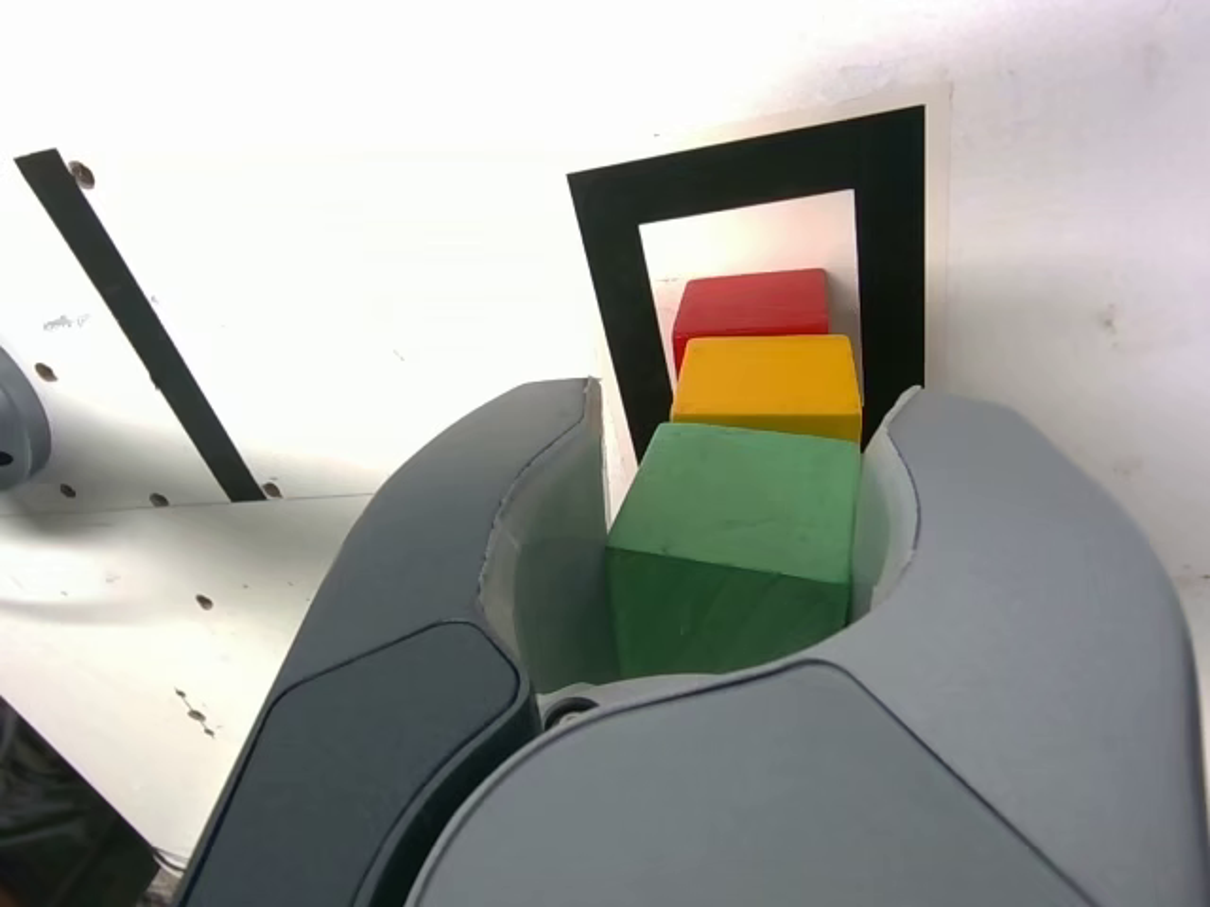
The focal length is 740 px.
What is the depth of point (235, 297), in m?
0.265
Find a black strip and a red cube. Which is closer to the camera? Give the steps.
Black strip: pixel (44, 169), depth ≈ 25.1 cm
Red cube: pixel (776, 303), depth ≈ 19.8 cm
Compare the depths: 19.8 < 25.1
Closer to the camera: red cube
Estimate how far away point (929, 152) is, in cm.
19.3
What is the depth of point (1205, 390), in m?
0.213
